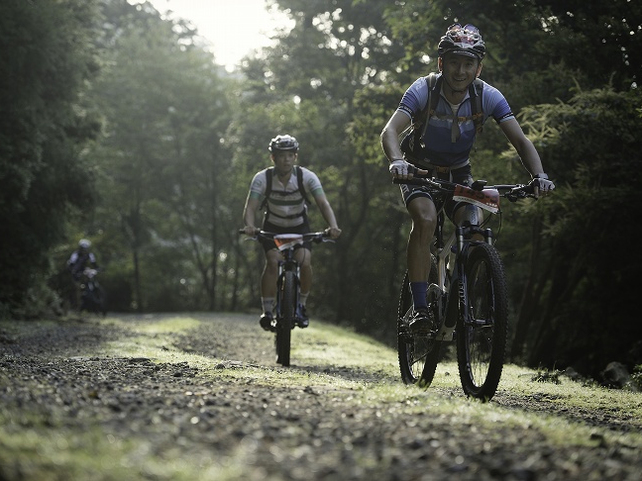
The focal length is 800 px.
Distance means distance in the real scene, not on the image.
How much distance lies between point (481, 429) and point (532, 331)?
17.5m

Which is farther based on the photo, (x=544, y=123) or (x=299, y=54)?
(x=299, y=54)

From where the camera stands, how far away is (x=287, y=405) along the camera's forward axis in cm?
412

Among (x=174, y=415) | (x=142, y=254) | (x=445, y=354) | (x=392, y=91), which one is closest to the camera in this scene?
(x=174, y=415)

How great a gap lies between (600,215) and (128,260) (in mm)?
35154

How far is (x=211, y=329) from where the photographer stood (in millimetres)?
18119

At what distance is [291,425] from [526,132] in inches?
416

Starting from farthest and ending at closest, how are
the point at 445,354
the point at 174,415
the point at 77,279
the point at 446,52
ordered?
the point at 77,279, the point at 445,354, the point at 446,52, the point at 174,415

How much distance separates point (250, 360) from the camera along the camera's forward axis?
9662 mm

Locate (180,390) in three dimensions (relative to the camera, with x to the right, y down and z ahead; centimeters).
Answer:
(-80, 86, 457)

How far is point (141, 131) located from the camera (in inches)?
1605

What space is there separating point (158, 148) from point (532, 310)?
28878mm

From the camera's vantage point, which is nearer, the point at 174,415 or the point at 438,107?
the point at 174,415

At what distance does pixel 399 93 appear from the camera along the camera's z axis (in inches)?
743

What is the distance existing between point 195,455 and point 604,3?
12.7 meters

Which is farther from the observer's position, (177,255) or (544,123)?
(177,255)

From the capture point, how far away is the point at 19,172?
1591 cm

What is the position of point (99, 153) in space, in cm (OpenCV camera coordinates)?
(-1065, -417, 3841)

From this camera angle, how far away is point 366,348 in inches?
600

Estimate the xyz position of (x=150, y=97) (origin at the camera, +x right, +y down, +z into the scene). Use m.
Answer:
(-8.61, -7.21, 40.23)

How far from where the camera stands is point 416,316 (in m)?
5.82

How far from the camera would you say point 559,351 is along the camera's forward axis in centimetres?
1783

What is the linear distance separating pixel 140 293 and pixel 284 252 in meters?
34.8
